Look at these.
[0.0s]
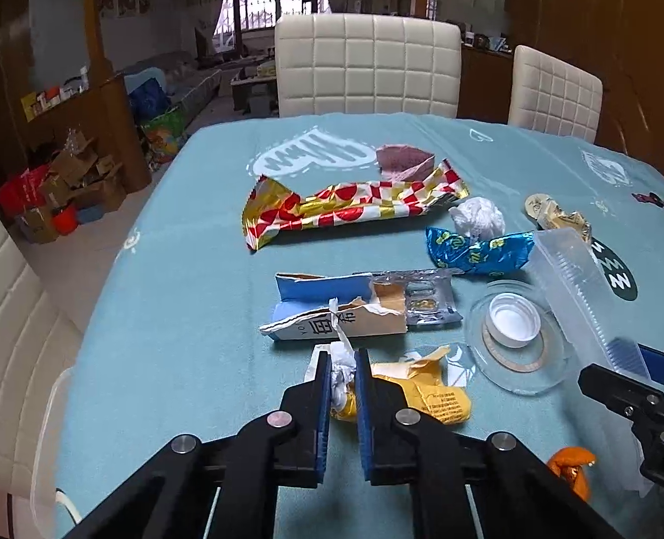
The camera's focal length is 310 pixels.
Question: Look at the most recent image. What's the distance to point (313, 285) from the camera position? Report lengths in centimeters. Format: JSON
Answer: {"value_cm": 19.0}

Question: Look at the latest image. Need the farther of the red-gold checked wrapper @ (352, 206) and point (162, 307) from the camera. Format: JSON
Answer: {"value": "red-gold checked wrapper @ (352, 206)"}

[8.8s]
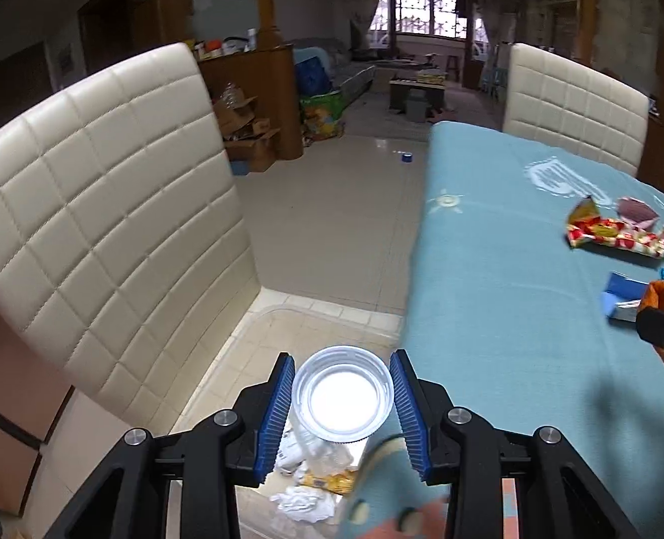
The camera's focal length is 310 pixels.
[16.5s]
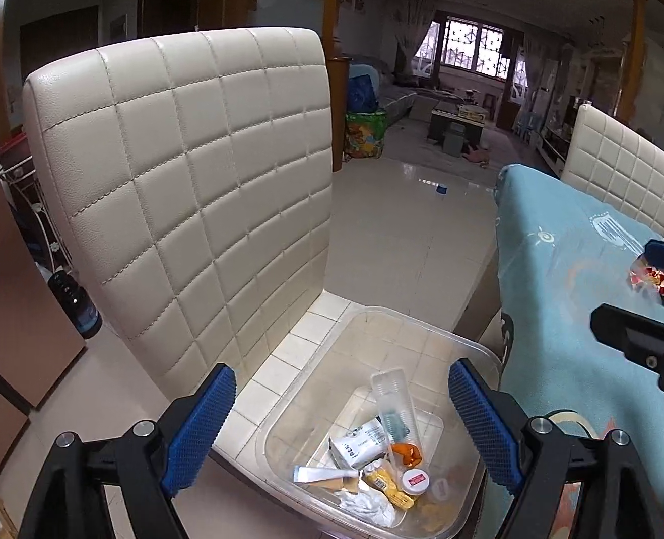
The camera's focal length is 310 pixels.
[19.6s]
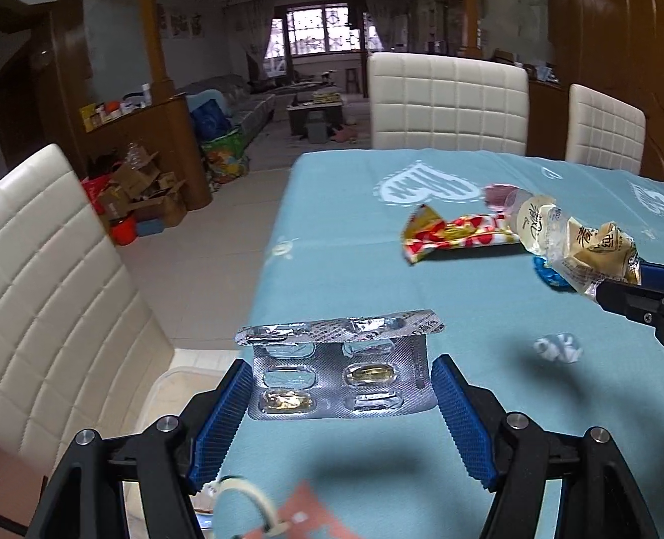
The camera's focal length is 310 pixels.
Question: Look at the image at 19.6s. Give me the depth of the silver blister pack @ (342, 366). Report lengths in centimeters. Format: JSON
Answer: {"value_cm": 11.8}

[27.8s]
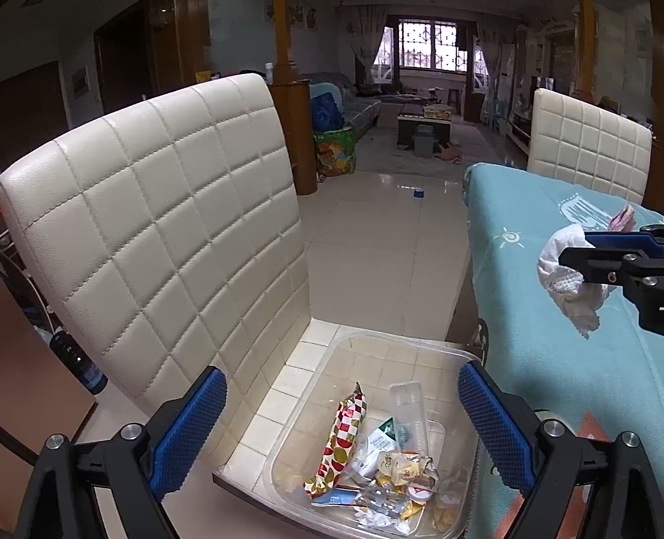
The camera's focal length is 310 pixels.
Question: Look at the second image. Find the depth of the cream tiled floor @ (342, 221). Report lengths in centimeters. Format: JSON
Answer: {"value_cm": 157.3}

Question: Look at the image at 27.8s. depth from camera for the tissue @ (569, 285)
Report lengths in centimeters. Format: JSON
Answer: {"value_cm": 12.7}

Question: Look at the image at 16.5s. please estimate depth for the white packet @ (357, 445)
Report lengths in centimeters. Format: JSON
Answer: {"value_cm": 36.5}

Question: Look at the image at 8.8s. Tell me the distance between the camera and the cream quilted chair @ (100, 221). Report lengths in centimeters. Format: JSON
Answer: {"value_cm": 27.7}

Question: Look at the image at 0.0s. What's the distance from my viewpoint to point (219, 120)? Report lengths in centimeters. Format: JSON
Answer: {"value_cm": 276.4}

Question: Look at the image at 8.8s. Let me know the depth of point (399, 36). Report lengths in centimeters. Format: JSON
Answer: {"value_cm": 429.0}

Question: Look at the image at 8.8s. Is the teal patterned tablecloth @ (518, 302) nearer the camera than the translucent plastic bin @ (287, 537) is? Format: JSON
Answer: {"value": true}

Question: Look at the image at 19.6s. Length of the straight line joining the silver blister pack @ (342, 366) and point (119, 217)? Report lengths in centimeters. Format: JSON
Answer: {"value_cm": 230.9}

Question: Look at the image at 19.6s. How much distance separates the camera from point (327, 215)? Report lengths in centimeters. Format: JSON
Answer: {"value_cm": 38.4}

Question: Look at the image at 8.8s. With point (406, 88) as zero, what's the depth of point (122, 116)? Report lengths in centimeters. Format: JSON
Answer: {"value_cm": -242.2}

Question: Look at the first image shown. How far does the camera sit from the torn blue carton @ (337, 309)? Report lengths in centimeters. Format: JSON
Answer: {"value_cm": 16.1}

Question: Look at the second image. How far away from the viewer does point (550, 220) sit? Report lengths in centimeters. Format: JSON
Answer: {"value_cm": 27.5}

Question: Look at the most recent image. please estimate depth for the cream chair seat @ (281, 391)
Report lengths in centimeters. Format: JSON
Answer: {"value_cm": 53.5}

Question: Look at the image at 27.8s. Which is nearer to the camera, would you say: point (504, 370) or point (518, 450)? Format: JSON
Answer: {"value": "point (518, 450)"}

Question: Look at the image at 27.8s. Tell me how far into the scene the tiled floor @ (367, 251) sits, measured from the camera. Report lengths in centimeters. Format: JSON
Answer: {"value_cm": 165.7}

